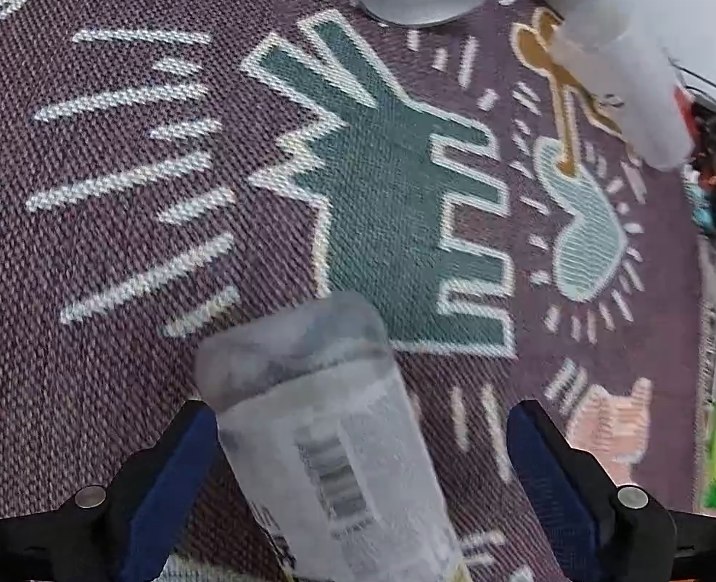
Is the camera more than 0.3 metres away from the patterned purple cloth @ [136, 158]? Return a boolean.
False
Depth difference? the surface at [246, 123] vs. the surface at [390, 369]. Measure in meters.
0.050 metres
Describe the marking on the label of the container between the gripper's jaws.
The label has a barcode made of dark parallel lines on a pale background.
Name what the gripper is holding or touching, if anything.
Nothing; its jaws are open
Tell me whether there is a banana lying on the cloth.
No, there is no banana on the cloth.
